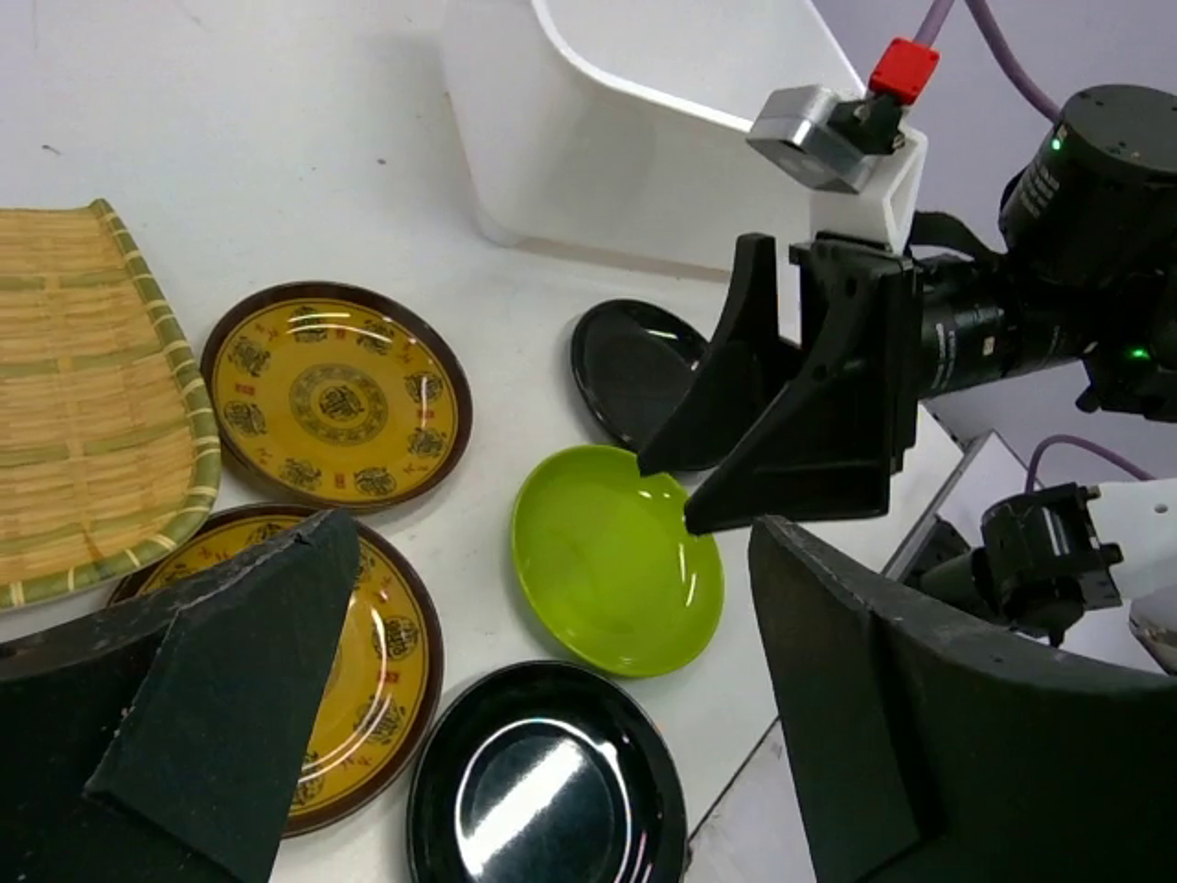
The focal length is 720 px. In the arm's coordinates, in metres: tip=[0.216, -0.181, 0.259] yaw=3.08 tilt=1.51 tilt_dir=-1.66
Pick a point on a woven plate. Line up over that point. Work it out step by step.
Woven plate: pixel (107, 424)
Where the gripper would land: (310, 759)
Error right in the picture ~ -0.126 m
Error up in the picture ~ 0.131 m
Picture right, in the arm's axes = (cos(yaw), sin(yaw)) = (cos(3.08), sin(3.08)) = (-0.998, 0.062)
Picture up, in the arm's axes = (-sin(yaw), cos(yaw)) = (-0.062, -0.998)
Move = error right * picture right + error up * picture up = -0.126 * (-0.998, 0.062) + 0.131 * (-0.062, -0.998) = (0.118, -0.139) m
Target = tip + move = (0.216, -0.181) + (0.118, -0.139) = (0.334, -0.320) m
Length of the move = sqrt(0.118**2 + (-0.139)**2) = 0.182 m
Lined up to begin with (within 0.02 m)? 0.182 >= 0.02, so no
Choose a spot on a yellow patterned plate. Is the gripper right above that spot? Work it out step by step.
Yellow patterned plate: pixel (341, 396)
Where the gripper would land: (310, 759)
Error right in the picture ~ -0.026 m (measured in the arm's xy plane; from this camera angle, the point appears right of the landing spot)
Error up in the picture ~ 0.195 m
Picture right, in the arm's axes = (cos(yaw), sin(yaw)) = (cos(3.08), sin(3.08)) = (-0.998, 0.062)
Picture up, in the arm's axes = (-sin(yaw), cos(yaw)) = (-0.062, -0.998)
Move = error right * picture right + error up * picture up = -0.026 * (-0.998, 0.062) + 0.195 * (-0.062, -0.998) = (0.014, -0.196) m
Target = tip + move = (0.216, -0.181) + (0.014, -0.196) = (0.230, -0.377) m
Length of the move = sqrt(0.014**2 + (-0.196)**2) = 0.196 m
Lined up (within 0.02 m)? 0.196 >= 0.02, so no
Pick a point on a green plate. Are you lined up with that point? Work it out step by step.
Green plate: pixel (615, 574)
Where the gripper would land: (310, 759)
Error right in the picture ~ 0.158 m
Error up in the picture ~ 0.124 m
Picture right, in the arm's axes = (cos(yaw), sin(yaw)) = (cos(3.08), sin(3.08)) = (-0.998, 0.062)
Picture up, in the arm's axes = (-sin(yaw), cos(yaw)) = (-0.062, -0.998)
Move = error right * picture right + error up * picture up = 0.158 * (-0.998, 0.062) + 0.124 * (-0.062, -0.998) = (-0.165, -0.114) m
Target = tip + move = (0.216, -0.181) + (-0.165, -0.114) = (0.051, -0.295) m
Length of the move = sqrt((-0.165)**2 + (-0.114)**2) = 0.201 m
Lined up (within 0.02 m)? 0.201 >= 0.02, so no
